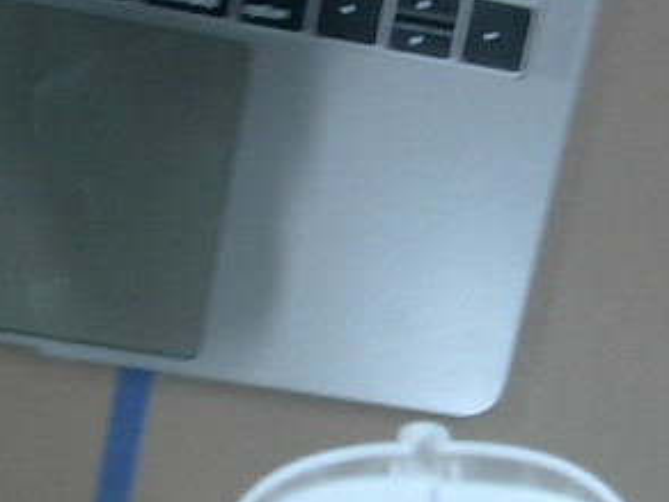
(1) Would point (289, 230) be more than 20 inches from the camera in this shot?
Solution: Nope.
(2) Let me know the depth of point (438, 19). (in inches) Tell me briefly.
Solution: Around 11 inches.
(3) Checking: how far is point (19, 191) from my camera right now? (in inches) Tell me briefly.
Solution: The camera is 11 inches from point (19, 191).
